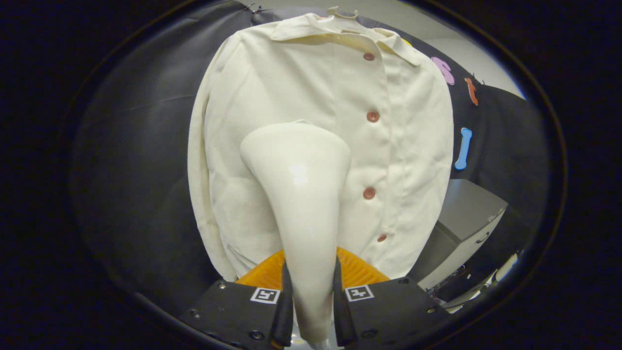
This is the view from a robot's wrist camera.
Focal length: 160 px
**Question:** What's the z-distance of pixel (x=381, y=215) from the camera, in centimeters? Just the number.
**Answer:** 18.0

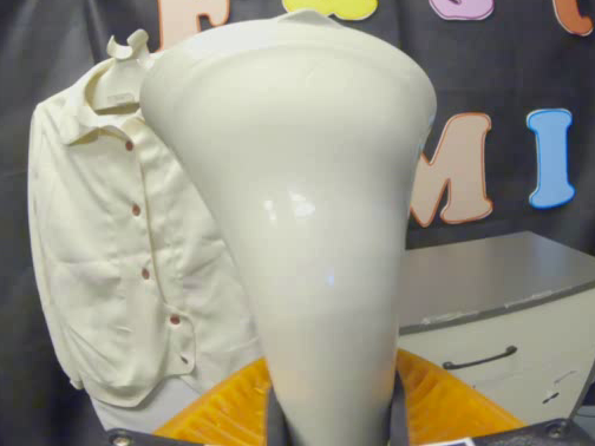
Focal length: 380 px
**Question:** What's the z-distance of pixel (x=438, y=25) from the camera, in centimeters? Just the number.
**Answer:** 75.3

